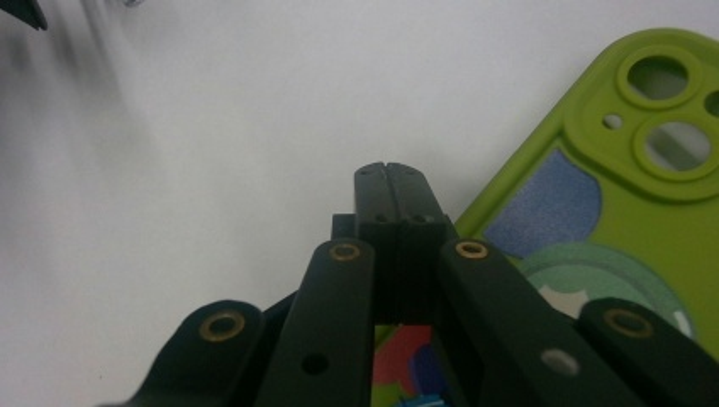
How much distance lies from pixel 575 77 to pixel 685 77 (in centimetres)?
2.5

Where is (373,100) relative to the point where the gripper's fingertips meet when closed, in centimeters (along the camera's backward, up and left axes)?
(-1.5, 4.2, 0.4)

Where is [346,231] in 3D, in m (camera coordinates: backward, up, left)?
(-0.086, -0.007, 0.003)

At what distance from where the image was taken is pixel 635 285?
82mm

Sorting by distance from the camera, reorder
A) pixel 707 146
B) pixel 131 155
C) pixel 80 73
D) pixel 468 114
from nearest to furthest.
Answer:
pixel 707 146 → pixel 468 114 → pixel 131 155 → pixel 80 73

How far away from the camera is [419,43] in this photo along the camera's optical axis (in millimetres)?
128

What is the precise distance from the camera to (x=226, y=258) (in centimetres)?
12.9

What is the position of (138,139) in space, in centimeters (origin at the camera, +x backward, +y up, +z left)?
(-16.0, 2.8, 9.6)

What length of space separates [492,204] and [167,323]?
0.12 metres

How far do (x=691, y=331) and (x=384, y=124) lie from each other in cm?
9.4

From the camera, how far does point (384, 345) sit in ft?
0.31

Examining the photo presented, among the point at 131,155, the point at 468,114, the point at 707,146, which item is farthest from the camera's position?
the point at 131,155

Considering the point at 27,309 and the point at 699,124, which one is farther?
the point at 27,309

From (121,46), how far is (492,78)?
17.7cm

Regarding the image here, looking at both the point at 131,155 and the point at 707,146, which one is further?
the point at 131,155

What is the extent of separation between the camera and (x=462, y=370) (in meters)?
0.07

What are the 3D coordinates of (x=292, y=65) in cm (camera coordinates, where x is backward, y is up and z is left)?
(-14.3, 5.4, 2.6)

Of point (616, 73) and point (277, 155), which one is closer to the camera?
point (616, 73)

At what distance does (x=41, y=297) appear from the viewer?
15.4 cm

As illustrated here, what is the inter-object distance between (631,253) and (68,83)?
0.25 m

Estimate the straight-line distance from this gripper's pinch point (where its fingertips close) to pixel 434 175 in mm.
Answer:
21

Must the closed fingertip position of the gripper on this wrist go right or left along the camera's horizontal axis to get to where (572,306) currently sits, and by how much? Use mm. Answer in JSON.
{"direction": "right", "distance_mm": 40}

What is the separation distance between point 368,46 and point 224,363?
0.386 ft

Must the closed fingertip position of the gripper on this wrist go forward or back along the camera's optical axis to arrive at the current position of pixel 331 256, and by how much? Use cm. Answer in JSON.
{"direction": "back", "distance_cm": 4.2}

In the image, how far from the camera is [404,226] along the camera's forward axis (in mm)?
75

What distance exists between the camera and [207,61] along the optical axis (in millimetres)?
159

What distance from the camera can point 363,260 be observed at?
0.07m
